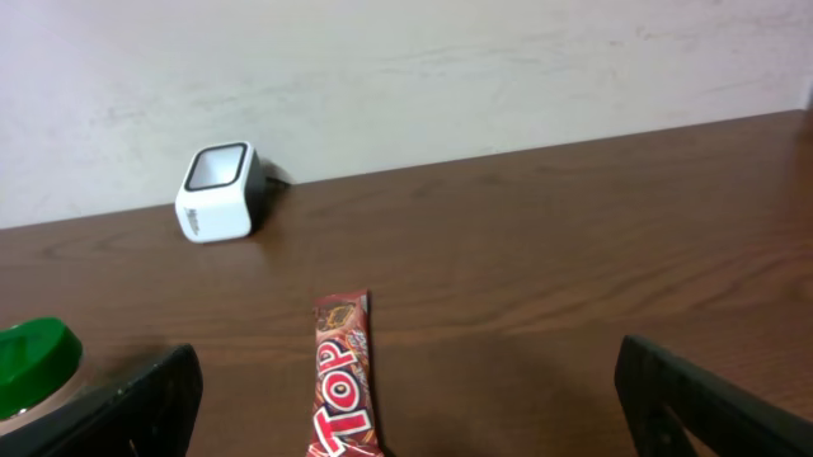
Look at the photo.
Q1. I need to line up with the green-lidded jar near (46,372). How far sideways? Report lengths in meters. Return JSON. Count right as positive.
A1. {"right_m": -0.214}

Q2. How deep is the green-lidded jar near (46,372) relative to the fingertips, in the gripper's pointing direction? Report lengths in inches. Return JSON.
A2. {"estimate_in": 4.4}

